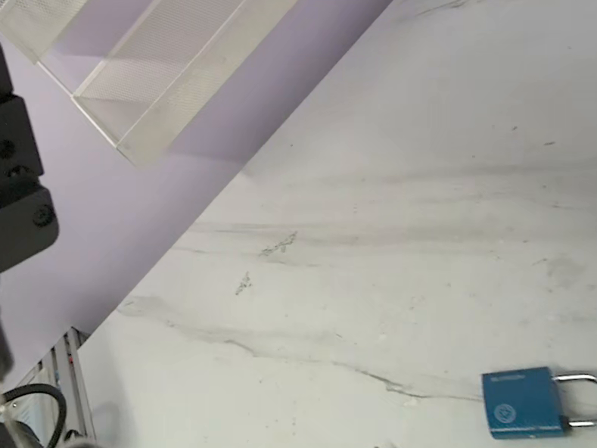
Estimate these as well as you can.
Measured from the camera, the surface at <200, 288> is 60.5 cm away.
The surface at <513, 51> lies at roughly 56.6 cm from the camera.
Looking through the camera, the surface at <93, 260> is about 69.2 cm away.
The straight-line distance between the surface at <513, 51> and the surface at <79, 89> is 45.7 cm.
Between the surface at <588, 164> and the surface at <485, 103>, the one that lies farther from the camera is the surface at <485, 103>.
Along the camera's viewing axis, the surface at <79, 89> is 59.8 cm out.
In this image, the depth of the surface at <316, 312> is roughly 49.1 cm.
The segment joining the surface at <93, 260> and the surface at <485, 103> has a length of 49.7 cm.
